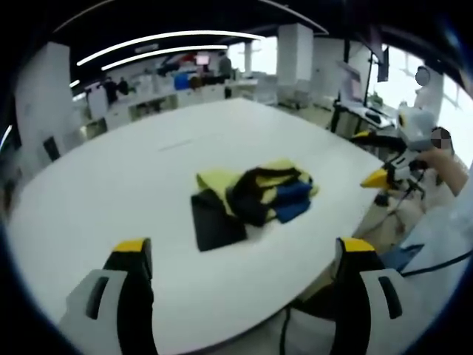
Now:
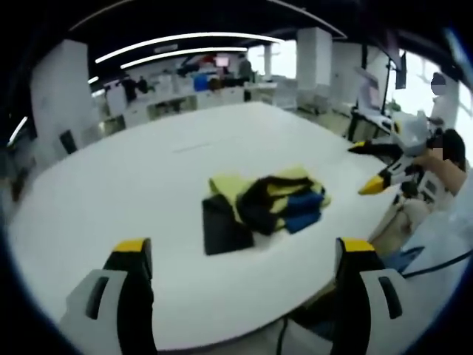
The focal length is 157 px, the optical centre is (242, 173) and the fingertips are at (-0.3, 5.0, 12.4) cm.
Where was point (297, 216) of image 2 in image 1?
[287, 206]
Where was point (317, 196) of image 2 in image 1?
[305, 185]
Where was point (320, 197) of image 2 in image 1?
[308, 186]
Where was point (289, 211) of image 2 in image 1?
[278, 201]
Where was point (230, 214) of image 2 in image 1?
[221, 209]
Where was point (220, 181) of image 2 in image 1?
[208, 176]
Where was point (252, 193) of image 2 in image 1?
[242, 185]
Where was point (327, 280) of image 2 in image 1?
[322, 270]
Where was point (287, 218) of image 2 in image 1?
[277, 208]
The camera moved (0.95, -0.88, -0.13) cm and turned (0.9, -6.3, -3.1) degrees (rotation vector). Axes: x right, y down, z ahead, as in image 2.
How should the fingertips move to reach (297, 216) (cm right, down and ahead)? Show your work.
Same point in image 1: (287, 206)
Lens distortion: small
Without the rotation = (287, 206) rotated by (-0.9, 6.3, 3.1) degrees = (305, 213)
Disparity in x = 305 − 297 = 8 px, too small to triangulate
Estimated depth ≈ 30.1 cm
Right of the camera ≈ 11.3 cm
Down from the camera ≈ 8.7 cm
From the fingertips = (right, down, depth) − fingertips = (11.3, 8.7, 30.1) − (-0.3, 5.0, 12.4) = (11.6, 3.7, 17.7) cm
If I closed now, would that point be between the fingertips? no
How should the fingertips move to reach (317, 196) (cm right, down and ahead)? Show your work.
Same point in image 1: (305, 185)
Lens distortion: small
Without the rotation = (305, 185) rotated by (-0.9, 6.3, 3.1) degrees = (325, 192)
Disparity in x = 325 − 317 = 8 px, too small to triangulate
Estimated depth ≈ 31.7 cm
Right of the camera ≈ 16.6 cm
Down from the camera ≈ 4.9 cm
From the fingertips = (right, down, depth) − fingertips = (16.6, 4.9, 31.7) − (-0.3, 5.0, 12.4) = (16.9, -0.1, 19.3) cm
If I closed now, would that point be between the fingertips? no
